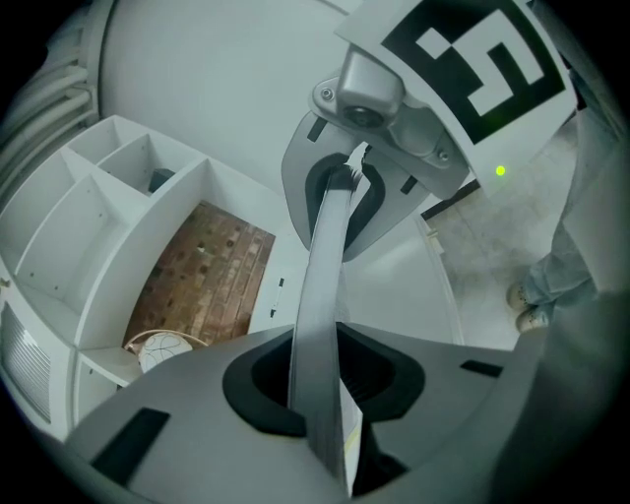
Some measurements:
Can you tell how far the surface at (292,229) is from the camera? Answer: Depth: 72.6 cm.
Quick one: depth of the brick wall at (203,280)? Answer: Its depth is about 52.0 cm.
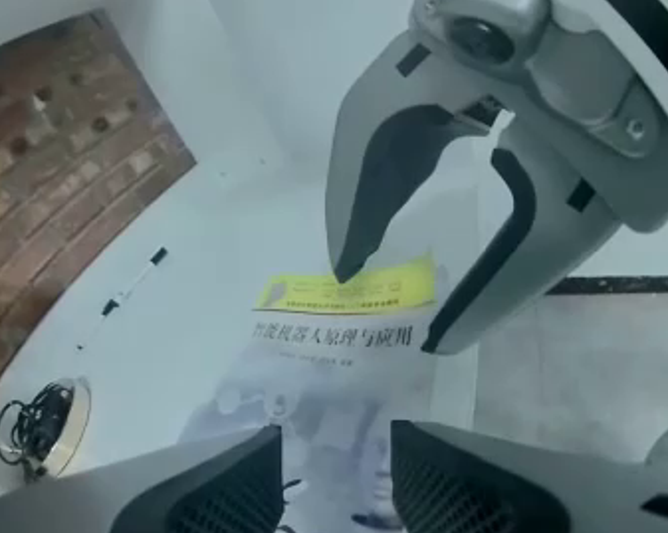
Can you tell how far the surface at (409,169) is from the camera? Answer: Depth: 14.0 cm.
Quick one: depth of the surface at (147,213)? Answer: Its depth is about 53.9 cm.
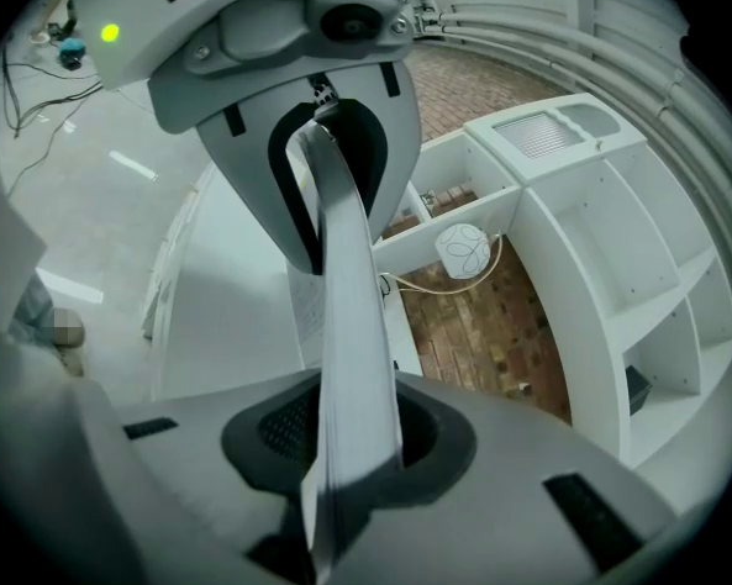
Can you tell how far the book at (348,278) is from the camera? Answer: Depth: 7.0 cm.
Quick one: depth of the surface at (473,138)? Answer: Its depth is about 39.9 cm.
